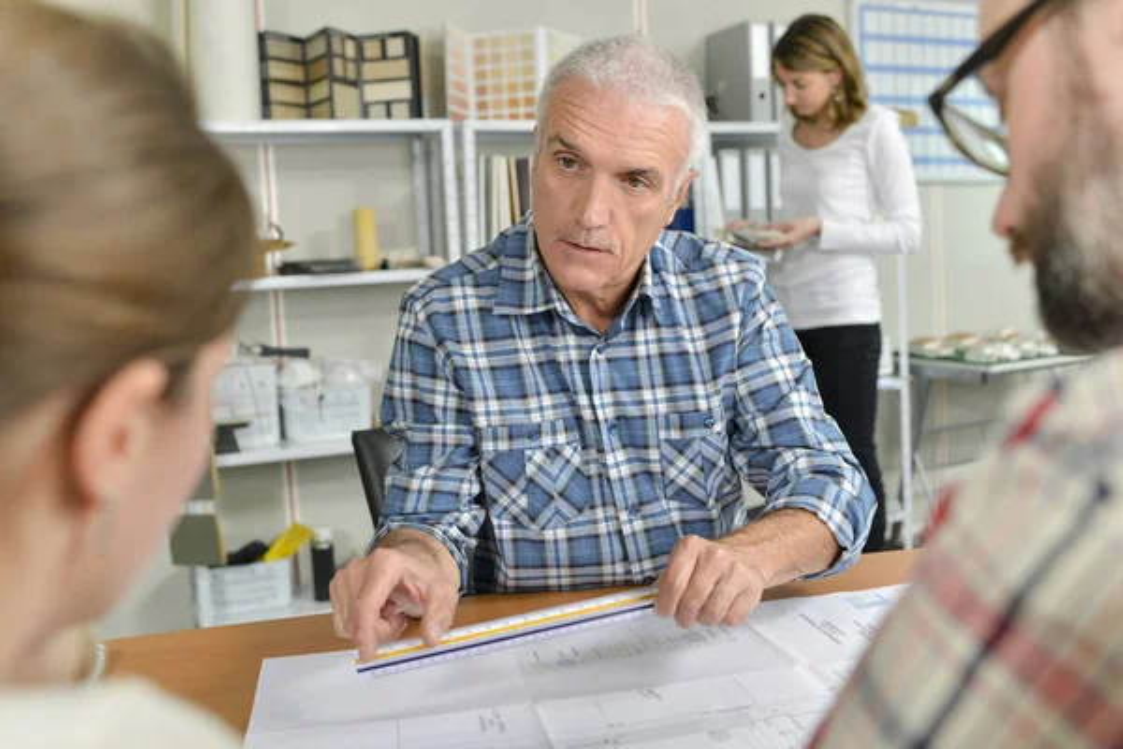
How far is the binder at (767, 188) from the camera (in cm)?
316.2
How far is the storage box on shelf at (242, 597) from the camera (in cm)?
266.0
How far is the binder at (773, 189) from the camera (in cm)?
319.7
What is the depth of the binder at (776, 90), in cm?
323.0
